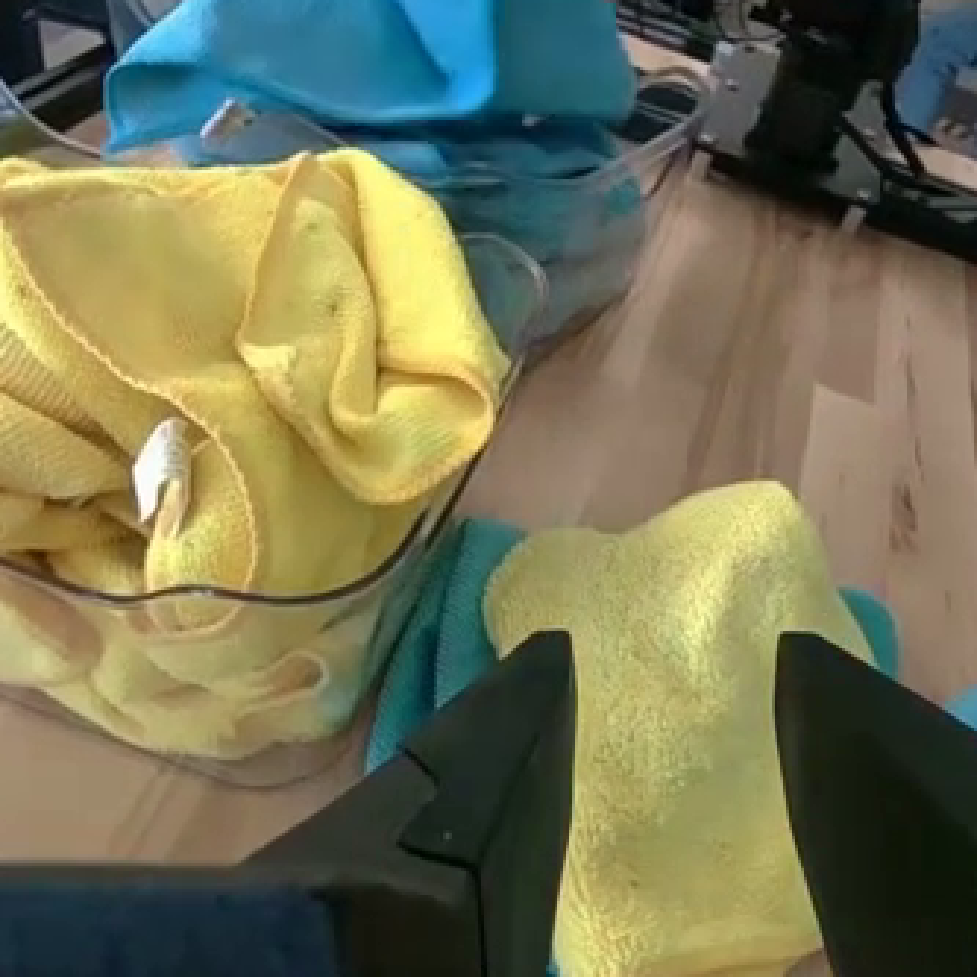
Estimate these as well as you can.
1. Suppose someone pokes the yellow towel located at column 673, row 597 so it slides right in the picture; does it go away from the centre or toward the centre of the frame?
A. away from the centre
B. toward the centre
A.
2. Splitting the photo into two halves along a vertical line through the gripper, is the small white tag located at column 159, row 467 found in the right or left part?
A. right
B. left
B.
